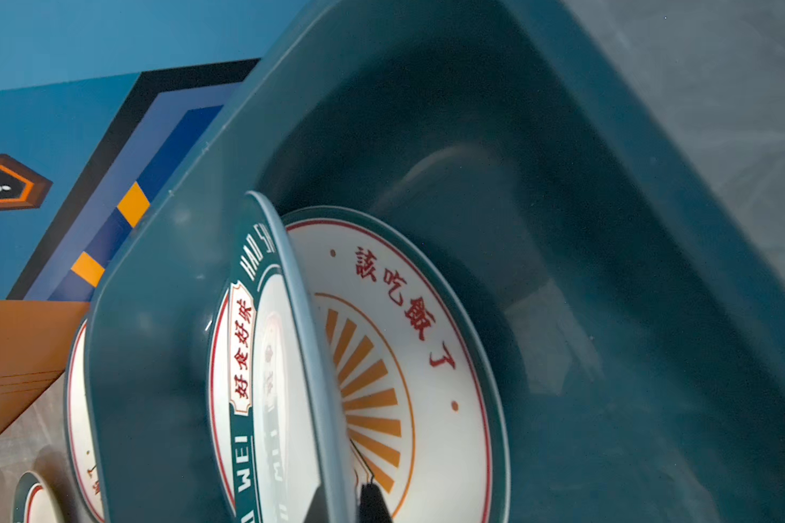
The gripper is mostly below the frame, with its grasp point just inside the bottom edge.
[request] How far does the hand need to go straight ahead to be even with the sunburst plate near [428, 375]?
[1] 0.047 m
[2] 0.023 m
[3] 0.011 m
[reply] 1
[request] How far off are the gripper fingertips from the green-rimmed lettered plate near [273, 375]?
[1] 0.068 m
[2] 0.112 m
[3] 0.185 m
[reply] 1
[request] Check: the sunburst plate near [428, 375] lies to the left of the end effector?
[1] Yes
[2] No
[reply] 2
